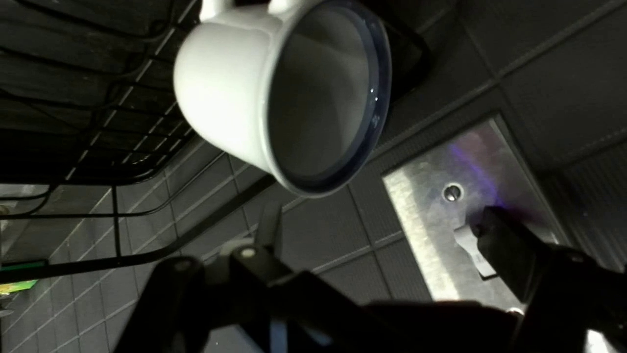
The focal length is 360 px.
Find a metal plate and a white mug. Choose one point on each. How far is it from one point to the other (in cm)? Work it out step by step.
Metal plate: at (475, 163), depth ≈ 17.1 cm
White mug: at (303, 99), depth ≈ 19.2 cm
Offset across the image ≈ 8.9 cm
Depth offset = 19.2 − 17.1 = 2.1 cm
Total distance = √(offset across the image² + depth offset²) = √(8.9² + 2.1²) = 9.1 cm
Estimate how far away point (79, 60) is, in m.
0.203
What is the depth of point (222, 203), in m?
0.306
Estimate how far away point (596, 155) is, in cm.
14.4
